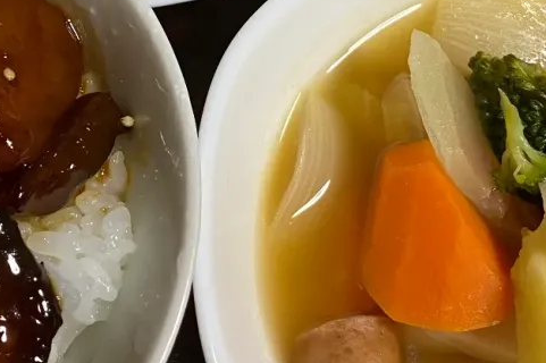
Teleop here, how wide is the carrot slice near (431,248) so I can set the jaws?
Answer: 25 millimeters
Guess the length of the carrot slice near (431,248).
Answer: 36 millimeters
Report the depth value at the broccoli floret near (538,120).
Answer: 281 millimeters
